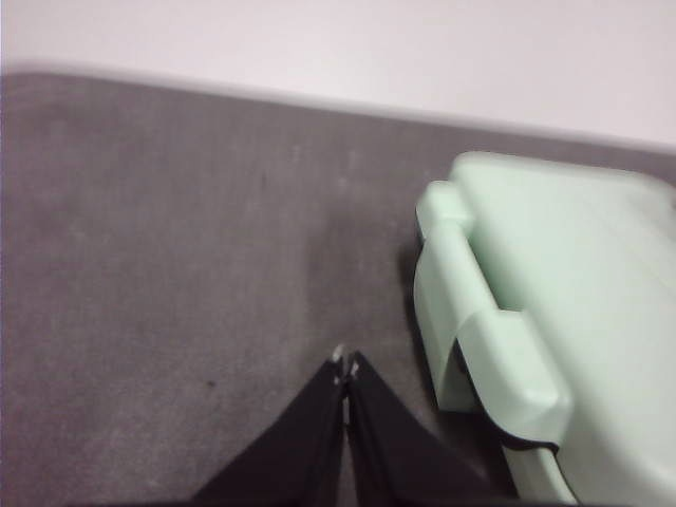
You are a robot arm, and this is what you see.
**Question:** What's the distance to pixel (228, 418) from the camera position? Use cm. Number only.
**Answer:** 23.5

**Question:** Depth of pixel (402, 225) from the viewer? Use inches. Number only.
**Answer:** 16.5

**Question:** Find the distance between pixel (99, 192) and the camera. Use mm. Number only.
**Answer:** 382

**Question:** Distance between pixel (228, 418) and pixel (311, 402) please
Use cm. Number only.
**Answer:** 15.9

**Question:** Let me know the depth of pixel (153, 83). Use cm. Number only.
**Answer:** 62.6

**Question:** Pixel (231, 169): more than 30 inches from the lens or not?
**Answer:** No

